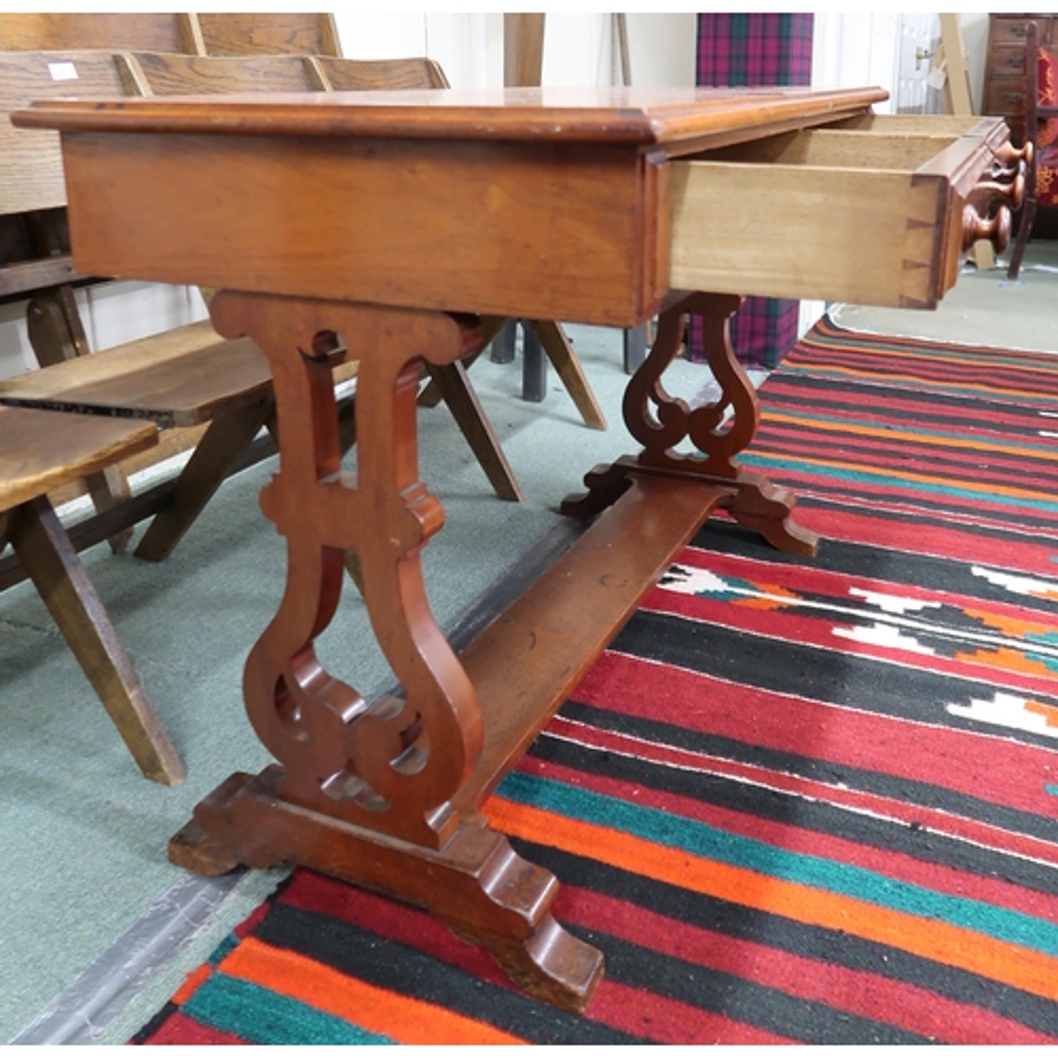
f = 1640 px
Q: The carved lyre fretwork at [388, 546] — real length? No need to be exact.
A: 0.5 metres
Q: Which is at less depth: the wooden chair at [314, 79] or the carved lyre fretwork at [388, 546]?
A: the carved lyre fretwork
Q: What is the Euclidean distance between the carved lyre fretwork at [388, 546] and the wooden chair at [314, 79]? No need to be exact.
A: 1.5 metres
